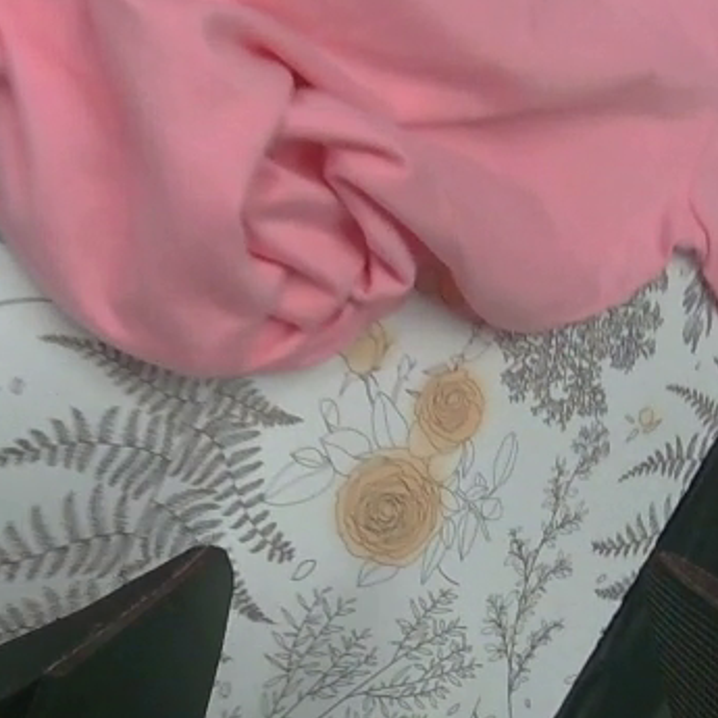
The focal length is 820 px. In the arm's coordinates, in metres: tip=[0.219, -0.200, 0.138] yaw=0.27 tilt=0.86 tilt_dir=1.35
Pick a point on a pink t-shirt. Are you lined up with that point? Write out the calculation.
Pink t-shirt: pixel (413, 150)
Going straight down, the gripper lands at: (247, 477)
Error right in the image ~ 0.029 m
Error up in the image ~ 0.090 m
Image right, in the arm's axes = (cos(yaw), sin(yaw)) = (cos(0.27), sin(0.27)) = (0.964, 0.267)
Image up, in the arm's axes = (-sin(yaw), cos(yaw)) = (-0.267, 0.964)
Move = error right * image right + error up * image up = 0.029 * (0.964, 0.267) + 0.090 * (-0.267, 0.964) = (0.004, 0.095) m
Target = tip + move = (0.219, -0.200) + (0.004, 0.095) = (0.223, -0.105) m
Distance to move = sqrt(0.004**2 + 0.095**2) = 0.095 m
Lined up (within 0.02 m)? 0.095 >= 0.02, so no
